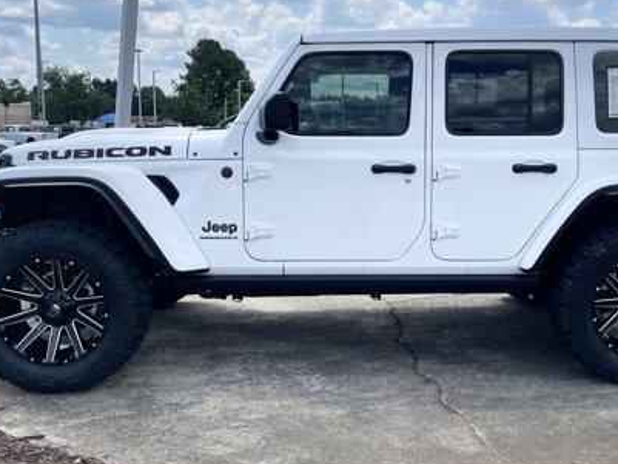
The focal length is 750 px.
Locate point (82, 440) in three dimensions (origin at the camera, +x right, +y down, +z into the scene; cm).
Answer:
(-111, 102, 385)

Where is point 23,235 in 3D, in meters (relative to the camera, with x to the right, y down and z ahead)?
(-1.60, 0.02, 4.41)

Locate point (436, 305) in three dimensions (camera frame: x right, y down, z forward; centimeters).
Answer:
(110, 63, 640)

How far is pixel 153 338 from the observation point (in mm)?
5580

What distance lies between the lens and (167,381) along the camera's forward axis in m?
4.67

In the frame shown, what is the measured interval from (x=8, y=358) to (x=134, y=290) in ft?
2.66

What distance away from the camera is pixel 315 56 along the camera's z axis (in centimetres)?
436

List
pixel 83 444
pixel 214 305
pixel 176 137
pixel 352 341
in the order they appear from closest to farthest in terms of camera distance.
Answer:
pixel 83 444
pixel 176 137
pixel 352 341
pixel 214 305

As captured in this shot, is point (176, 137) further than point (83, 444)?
Yes

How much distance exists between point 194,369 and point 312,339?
3.13 ft

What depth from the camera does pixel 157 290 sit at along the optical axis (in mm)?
5209

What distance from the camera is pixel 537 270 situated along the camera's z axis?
4.32 m

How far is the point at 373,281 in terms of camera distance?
14.4 feet

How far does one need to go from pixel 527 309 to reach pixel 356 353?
191 centimetres

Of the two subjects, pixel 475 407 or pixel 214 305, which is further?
pixel 214 305

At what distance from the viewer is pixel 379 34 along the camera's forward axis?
4.36 metres

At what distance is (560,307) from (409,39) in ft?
5.88

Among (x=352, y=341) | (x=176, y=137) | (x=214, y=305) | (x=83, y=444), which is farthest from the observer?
(x=214, y=305)

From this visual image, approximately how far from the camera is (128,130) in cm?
504

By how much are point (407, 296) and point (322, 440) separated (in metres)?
3.13

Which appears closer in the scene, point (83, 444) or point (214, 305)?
point (83, 444)

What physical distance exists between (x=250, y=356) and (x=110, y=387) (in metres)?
0.95

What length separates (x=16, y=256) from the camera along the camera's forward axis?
439 centimetres
